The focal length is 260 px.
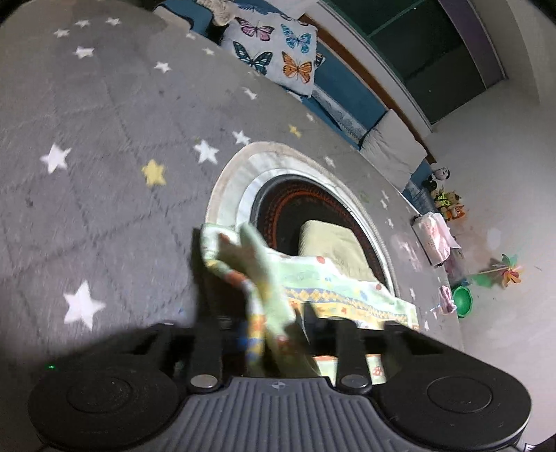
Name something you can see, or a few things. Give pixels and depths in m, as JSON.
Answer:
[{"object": "folded yellow towel", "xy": [334, 243], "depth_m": 0.262}, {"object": "cloth", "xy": [313, 285], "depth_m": 0.200}, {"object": "sofa", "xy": [348, 94], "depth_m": 1.594}, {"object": "counter", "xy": [104, 139], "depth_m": 0.145}, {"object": "round hotplate", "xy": [288, 205], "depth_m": 0.269}, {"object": "butterfly pillow", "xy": [274, 52], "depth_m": 1.083}]

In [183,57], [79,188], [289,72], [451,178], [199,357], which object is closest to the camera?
[199,357]

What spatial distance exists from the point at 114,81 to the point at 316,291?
10.42 inches

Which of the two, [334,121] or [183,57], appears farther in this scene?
[334,121]

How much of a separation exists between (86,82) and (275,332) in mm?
255

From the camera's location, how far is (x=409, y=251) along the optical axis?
0.486 metres

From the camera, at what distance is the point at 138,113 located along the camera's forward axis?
176mm

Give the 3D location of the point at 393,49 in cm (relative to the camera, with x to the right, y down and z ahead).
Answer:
(113.6, -196.0, 187.1)

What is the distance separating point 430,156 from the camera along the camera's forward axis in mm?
2410

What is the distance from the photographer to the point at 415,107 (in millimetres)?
2264

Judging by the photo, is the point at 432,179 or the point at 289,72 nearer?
the point at 289,72

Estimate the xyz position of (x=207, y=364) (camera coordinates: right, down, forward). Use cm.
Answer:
(-2.1, 3.5, 6.7)

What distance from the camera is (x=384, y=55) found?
1.936 m

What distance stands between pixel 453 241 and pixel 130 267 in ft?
2.289

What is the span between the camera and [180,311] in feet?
0.460

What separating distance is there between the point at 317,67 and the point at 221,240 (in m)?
1.733

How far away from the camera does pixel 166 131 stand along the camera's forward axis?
0.191 m

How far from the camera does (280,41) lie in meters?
1.071
